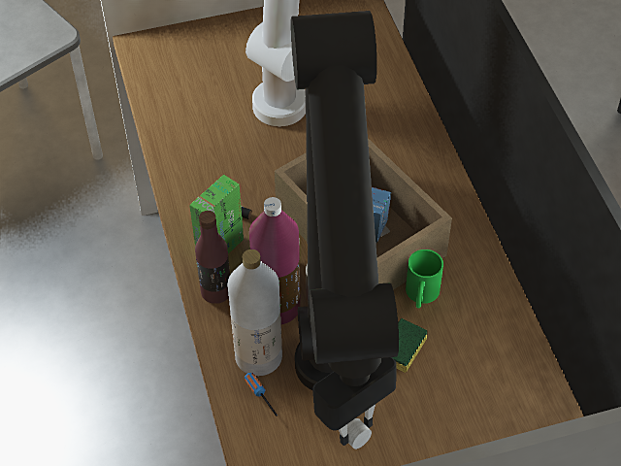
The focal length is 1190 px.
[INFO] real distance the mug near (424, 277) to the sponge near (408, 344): 13cm.
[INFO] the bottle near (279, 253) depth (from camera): 208cm.
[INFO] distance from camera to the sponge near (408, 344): 220cm.
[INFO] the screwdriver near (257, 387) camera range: 215cm.
